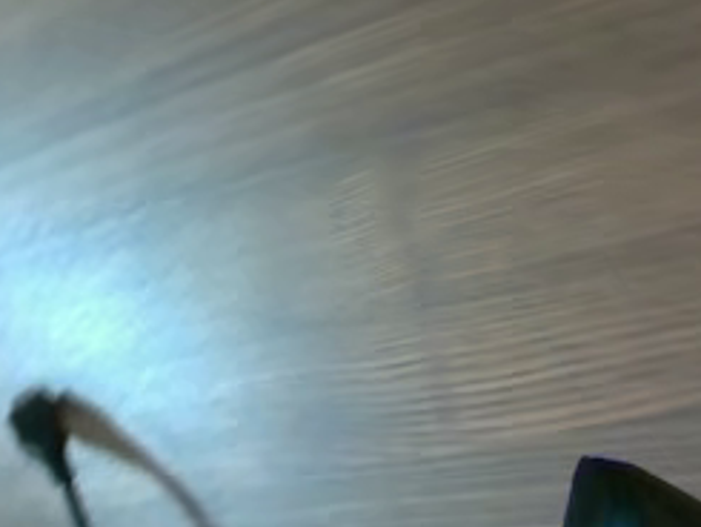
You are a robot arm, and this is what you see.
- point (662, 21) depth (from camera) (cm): 29.3
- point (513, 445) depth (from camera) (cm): 31.8
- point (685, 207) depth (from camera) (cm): 29.5
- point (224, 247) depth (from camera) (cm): 35.1
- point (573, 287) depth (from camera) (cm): 30.8
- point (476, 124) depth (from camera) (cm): 31.5
